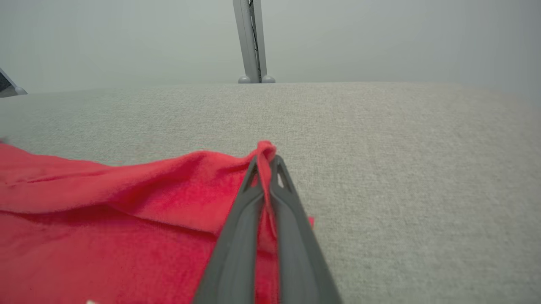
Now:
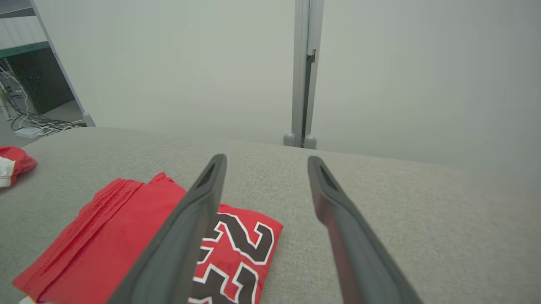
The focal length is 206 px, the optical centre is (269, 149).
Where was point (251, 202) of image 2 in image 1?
[146, 146]
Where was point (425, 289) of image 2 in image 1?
[353, 224]
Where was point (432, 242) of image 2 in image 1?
[373, 165]
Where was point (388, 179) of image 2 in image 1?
[331, 100]
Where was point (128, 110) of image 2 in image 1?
[60, 76]
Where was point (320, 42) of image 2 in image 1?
out of view
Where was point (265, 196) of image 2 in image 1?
[167, 137]
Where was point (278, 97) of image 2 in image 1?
[221, 32]
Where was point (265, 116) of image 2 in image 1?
[211, 59]
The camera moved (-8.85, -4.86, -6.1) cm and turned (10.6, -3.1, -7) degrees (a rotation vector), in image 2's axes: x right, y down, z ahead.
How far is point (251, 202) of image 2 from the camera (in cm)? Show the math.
Same point in image 1: (146, 146)
Lens distortion: small
Without the rotation = (146, 146) rotated by (-10.6, 3.1, 7) degrees = (159, 170)
Disparity in x = 159 - 251 = -92 px
Pixels from centre = 159 - 269 = -110 px
Depth = (focal length * move right - pixels from centre * move ahead) / disparity = (206 * (-8.85) - (-110) * (-6.1)) / (-92) = (-1823.1 - 671) / (-92) = -2494.1 / (-92) = 27.1 cm
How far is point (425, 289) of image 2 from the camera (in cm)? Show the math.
Same point in image 1: (353, 224)
Lens distortion: too large to triangulate
Estimated depth ~ 17.9 cm
